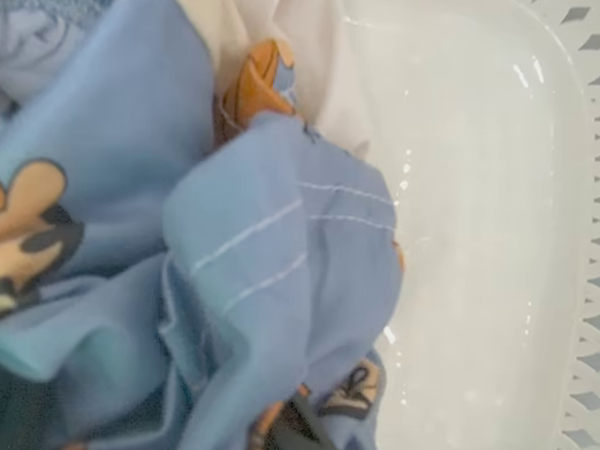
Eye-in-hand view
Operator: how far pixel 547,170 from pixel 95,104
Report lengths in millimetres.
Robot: ~135 mm
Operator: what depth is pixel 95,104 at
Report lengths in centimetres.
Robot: ~8.4 cm
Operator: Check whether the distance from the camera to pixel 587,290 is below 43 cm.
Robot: yep
